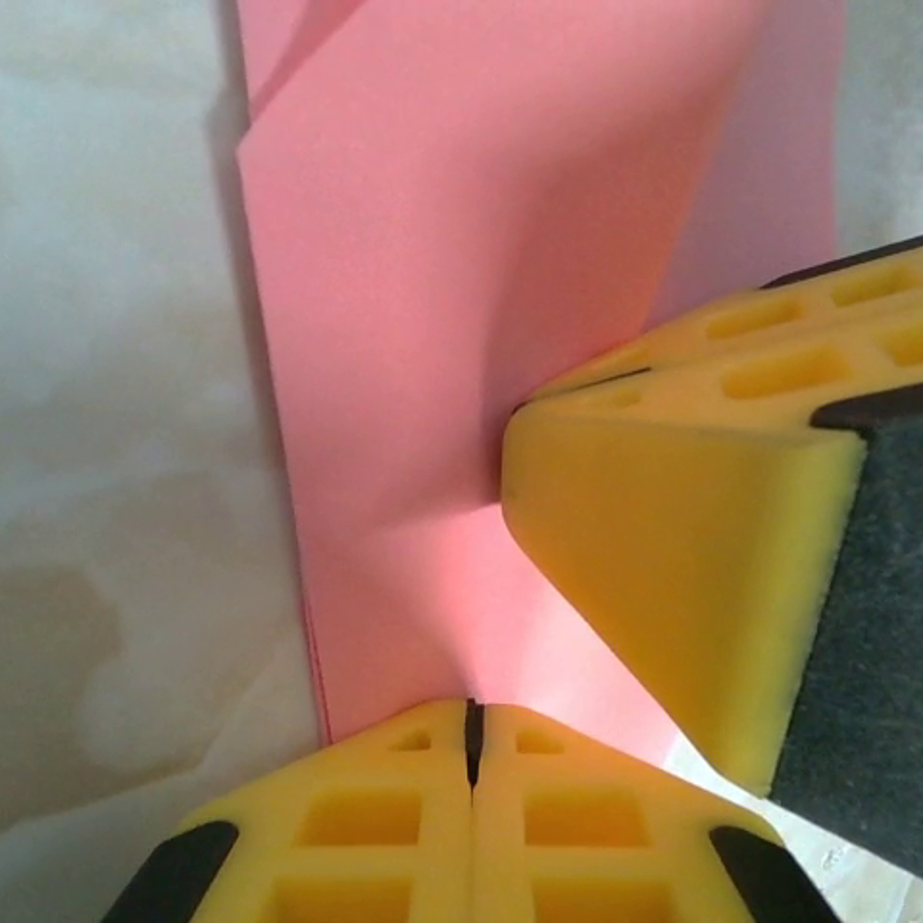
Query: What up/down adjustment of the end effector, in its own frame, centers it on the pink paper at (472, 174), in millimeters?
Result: Move 65 millimeters up.
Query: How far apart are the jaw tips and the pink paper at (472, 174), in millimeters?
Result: It's 66 millimeters.
